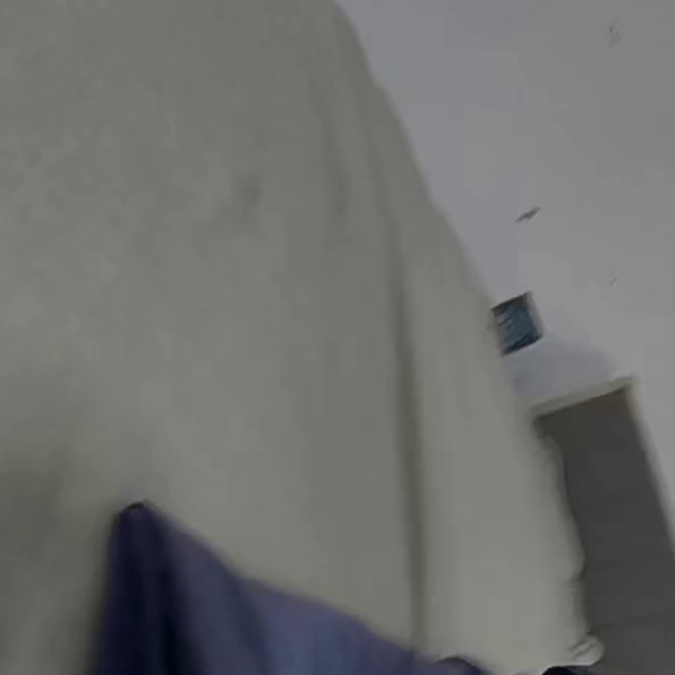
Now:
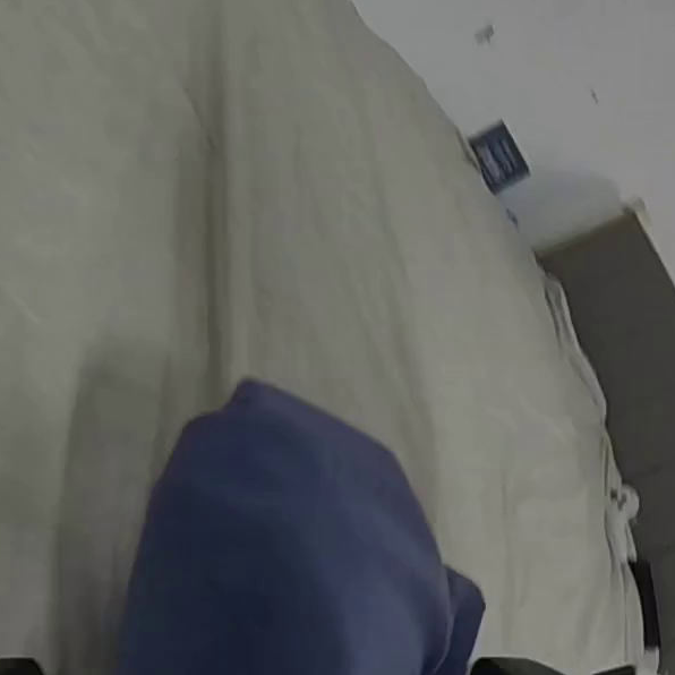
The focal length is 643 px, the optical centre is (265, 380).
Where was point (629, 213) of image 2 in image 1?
[623, 387]
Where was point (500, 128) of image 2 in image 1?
[523, 299]
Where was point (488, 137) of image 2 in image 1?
[511, 305]
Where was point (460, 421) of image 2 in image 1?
[497, 582]
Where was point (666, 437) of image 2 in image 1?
[629, 596]
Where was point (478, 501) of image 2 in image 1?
[504, 644]
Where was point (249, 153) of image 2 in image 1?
[416, 383]
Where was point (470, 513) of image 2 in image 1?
[501, 654]
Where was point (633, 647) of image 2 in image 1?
out of view
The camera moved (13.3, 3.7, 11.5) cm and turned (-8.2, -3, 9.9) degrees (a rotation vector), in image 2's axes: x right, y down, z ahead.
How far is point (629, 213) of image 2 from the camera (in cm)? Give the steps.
Match in image 1: (623, 387)
Lens distortion: too large to triangulate
Depth ≈ 138.3 cm
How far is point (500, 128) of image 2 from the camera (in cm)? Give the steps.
Match in image 1: (523, 299)
Lens distortion: too large to triangulate
Depth ≈ 129.2 cm
